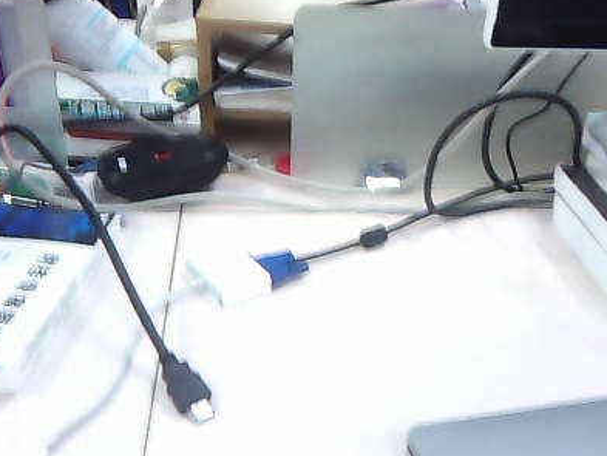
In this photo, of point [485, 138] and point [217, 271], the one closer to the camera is point [217, 271].
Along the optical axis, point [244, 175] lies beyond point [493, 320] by 7.3 in.
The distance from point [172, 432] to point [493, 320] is 9.0 in.
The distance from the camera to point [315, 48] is 23.5 in.
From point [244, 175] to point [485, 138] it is 8.7 in.
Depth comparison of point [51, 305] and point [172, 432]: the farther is point [51, 305].
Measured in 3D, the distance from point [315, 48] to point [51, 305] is 12.1 in.
